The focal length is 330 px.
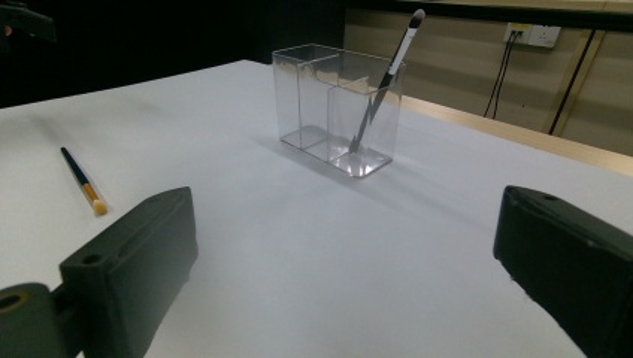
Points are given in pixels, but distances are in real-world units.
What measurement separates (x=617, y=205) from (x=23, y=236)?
1.591ft

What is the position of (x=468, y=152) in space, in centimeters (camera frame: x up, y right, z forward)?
(2.8, 16.6, 35.2)

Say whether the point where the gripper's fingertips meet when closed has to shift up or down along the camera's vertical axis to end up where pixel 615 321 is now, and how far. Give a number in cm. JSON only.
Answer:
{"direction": "down", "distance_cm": 1.8}

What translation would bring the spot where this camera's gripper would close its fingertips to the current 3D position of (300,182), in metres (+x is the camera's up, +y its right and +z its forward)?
(0.002, -0.023, 0.196)

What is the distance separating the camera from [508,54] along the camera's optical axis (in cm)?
130.0

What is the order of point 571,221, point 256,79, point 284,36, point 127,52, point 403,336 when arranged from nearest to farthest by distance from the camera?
1. point 571,221
2. point 403,336
3. point 256,79
4. point 127,52
5. point 284,36

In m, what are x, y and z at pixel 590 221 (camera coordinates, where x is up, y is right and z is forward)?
(-0.009, 0.055, 0.064)

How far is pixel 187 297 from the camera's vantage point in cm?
20.2

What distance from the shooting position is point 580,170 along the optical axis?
0.32m

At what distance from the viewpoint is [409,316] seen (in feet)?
0.62

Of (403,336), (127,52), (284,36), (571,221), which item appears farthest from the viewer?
(284,36)

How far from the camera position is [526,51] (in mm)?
1257

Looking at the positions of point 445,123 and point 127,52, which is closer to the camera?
point 445,123

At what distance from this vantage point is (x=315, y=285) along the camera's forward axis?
0.682 ft

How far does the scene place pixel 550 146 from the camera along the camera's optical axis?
40.4cm

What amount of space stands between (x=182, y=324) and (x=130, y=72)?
89.8cm

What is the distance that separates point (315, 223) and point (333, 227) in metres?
0.01

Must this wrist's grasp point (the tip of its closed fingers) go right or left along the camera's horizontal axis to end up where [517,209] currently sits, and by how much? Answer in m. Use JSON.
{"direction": "right", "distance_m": 0.039}

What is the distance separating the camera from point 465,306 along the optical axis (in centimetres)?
19.3

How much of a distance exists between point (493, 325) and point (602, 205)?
179mm

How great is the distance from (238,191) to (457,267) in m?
0.19

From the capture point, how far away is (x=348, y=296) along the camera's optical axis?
201 millimetres

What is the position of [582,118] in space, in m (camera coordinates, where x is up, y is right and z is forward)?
(0.229, 1.023, 1.231)

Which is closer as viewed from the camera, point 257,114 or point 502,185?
point 502,185

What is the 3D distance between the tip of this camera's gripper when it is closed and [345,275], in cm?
11.8

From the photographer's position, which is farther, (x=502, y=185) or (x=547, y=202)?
(x=502, y=185)

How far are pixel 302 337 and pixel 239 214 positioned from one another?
0.12 m
